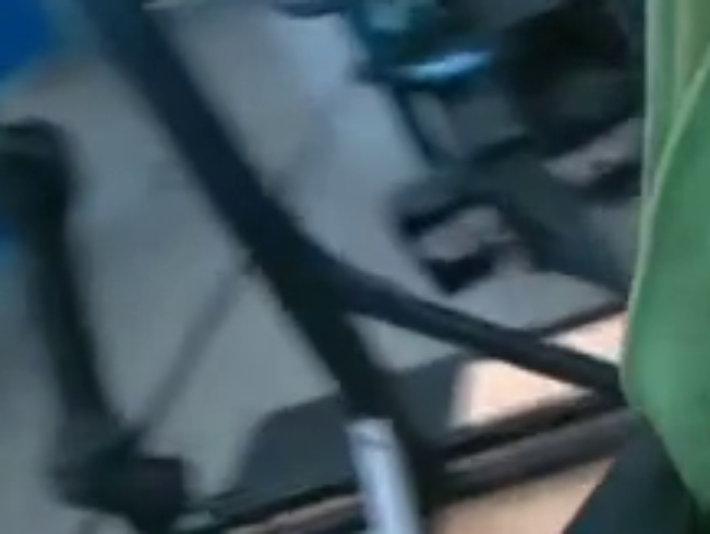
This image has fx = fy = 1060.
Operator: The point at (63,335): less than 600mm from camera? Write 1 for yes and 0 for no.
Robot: 0
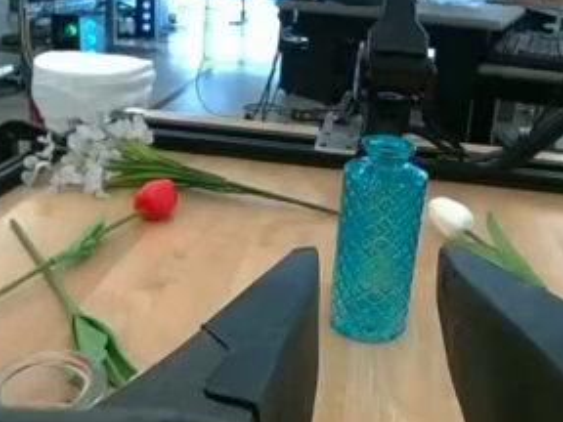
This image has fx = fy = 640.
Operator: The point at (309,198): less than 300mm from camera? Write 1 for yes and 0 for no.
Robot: 0
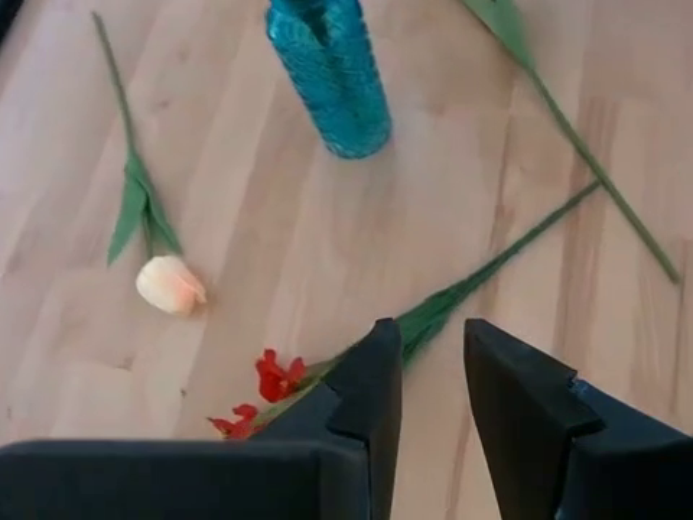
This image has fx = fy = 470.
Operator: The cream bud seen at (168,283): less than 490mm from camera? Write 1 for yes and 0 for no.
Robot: 1
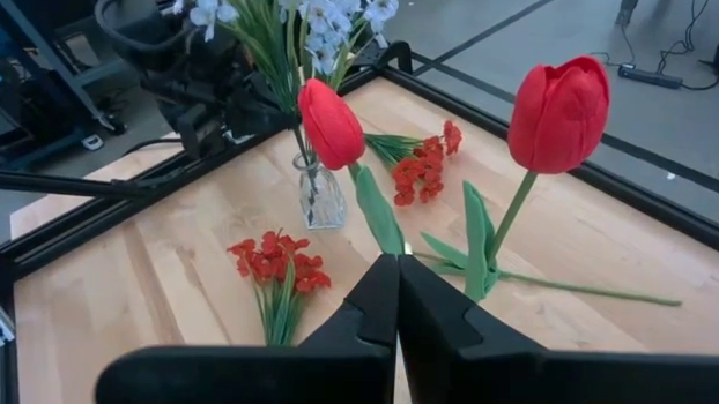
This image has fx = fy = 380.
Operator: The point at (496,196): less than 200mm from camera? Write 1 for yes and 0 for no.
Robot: 0
